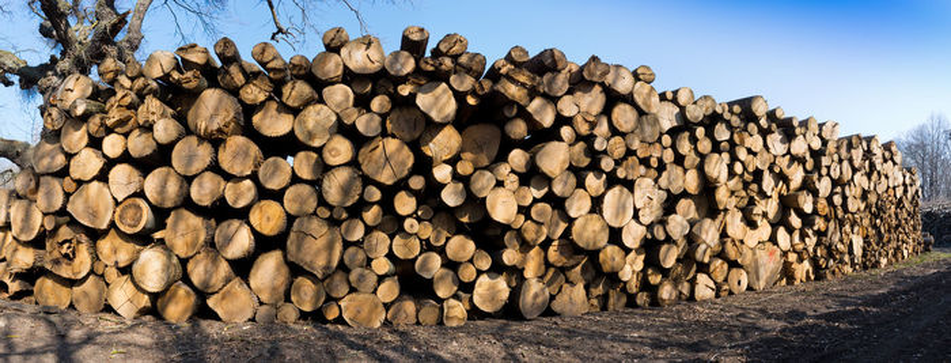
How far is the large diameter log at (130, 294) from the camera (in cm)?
337.9
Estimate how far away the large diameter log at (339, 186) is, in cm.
350.8
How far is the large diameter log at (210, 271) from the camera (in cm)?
339.8
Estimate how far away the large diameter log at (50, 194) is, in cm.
352.9
